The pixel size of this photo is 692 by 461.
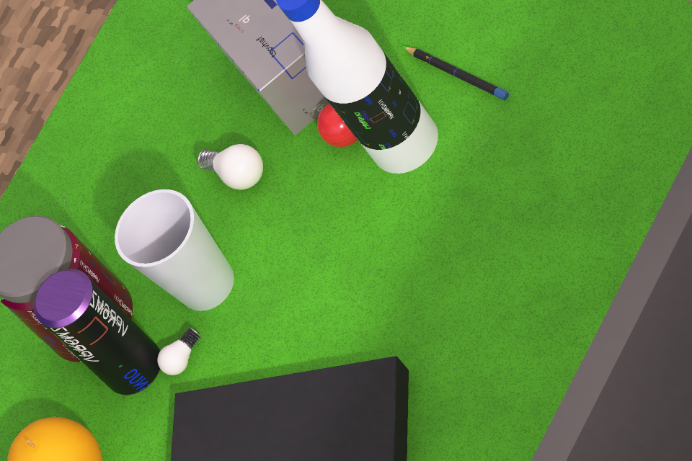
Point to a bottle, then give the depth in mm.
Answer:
[363, 87], 2257 mm

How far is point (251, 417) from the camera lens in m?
2.27

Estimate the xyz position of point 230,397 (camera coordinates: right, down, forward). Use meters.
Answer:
(-0.093, 0.135, 2.285)

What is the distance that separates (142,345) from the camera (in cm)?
233.1

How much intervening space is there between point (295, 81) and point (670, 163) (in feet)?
1.09

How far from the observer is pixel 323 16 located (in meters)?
2.21

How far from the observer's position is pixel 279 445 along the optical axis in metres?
2.24

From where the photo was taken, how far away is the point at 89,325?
226.6 cm

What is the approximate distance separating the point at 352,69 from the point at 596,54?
0.23 metres

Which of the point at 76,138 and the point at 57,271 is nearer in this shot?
the point at 57,271

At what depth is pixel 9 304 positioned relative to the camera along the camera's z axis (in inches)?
91.41

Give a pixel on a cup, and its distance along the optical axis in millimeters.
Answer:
[174,249], 2375 millimeters

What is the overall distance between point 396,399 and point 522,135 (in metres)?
0.26

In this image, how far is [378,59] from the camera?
225.9 centimetres

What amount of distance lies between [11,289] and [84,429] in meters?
0.13

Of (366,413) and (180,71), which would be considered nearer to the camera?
(366,413)

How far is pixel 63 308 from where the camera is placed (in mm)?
2259

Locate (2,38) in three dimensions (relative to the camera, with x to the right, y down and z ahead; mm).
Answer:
(-432, -242, 3565)
